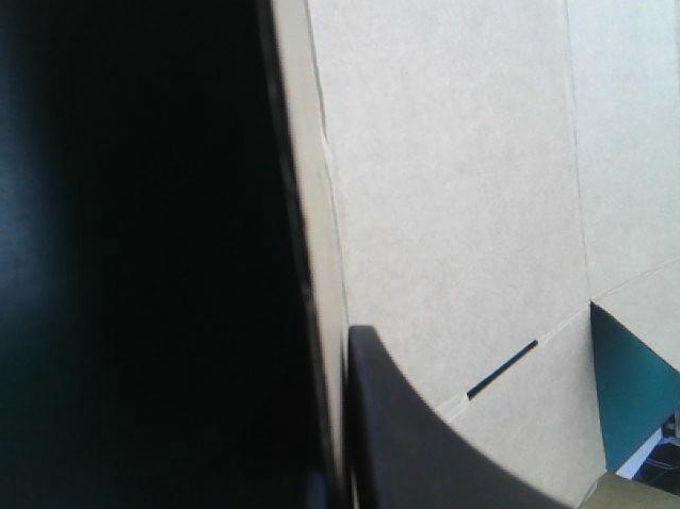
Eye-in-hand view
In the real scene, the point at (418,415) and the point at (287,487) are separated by 1.0 in, point to point.
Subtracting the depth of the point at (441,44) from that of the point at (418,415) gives -4.9 in.
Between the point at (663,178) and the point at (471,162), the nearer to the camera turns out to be the point at (471,162).
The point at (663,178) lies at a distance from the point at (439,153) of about 9.3 in.
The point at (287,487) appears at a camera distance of 2.5 in.
